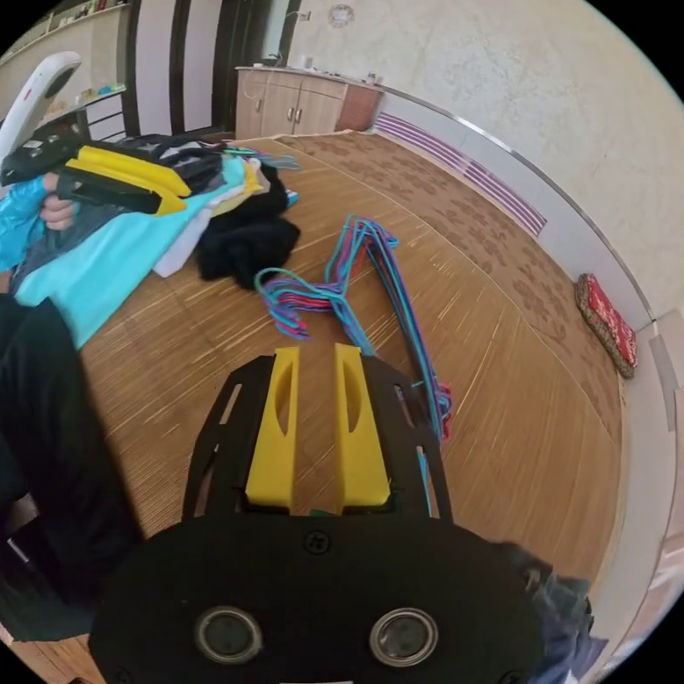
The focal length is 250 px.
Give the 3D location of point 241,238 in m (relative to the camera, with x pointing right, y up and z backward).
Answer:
(-0.189, 0.200, -0.421)

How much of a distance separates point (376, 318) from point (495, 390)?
0.34 metres

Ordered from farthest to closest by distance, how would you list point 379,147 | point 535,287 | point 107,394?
point 379,147 → point 535,287 → point 107,394

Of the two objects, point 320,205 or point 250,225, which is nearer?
point 250,225

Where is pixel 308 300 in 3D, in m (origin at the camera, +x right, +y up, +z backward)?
(-0.056, 0.070, -0.408)

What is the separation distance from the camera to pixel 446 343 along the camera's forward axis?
0.54 meters

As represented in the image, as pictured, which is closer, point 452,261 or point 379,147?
point 452,261

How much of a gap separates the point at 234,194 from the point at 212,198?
0.202 ft

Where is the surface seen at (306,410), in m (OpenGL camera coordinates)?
(-0.054, -0.106, -0.371)

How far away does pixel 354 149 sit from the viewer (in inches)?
45.67

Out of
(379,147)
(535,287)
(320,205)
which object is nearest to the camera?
(320,205)

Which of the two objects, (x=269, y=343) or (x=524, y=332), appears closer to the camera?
(x=269, y=343)

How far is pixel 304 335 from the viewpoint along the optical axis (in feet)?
1.38

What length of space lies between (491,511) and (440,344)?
1.220 feet

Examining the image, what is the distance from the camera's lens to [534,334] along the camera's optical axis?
28.29 inches

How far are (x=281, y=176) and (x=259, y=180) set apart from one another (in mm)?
216

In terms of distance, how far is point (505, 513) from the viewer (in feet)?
1.22

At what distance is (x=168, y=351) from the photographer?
1.115 feet

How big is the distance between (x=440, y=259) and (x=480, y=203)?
3.383ft

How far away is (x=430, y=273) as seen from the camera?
66.2 centimetres

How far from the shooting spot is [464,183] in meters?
1.44

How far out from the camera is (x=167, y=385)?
31.4 centimetres

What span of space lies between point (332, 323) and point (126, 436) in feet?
1.32
